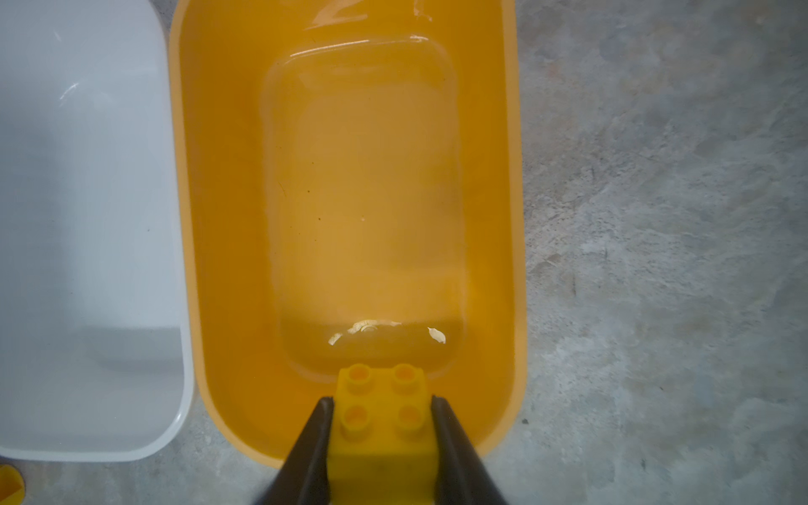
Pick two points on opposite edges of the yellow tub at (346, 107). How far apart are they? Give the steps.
Real size ≈ 16.1 cm
Edges: (183, 234), (522, 222)
Size in the image = √((522 − 183)² + (234 − 222)²) = 339 px
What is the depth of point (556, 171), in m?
0.184
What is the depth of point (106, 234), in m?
0.217
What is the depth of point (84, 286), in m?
0.221
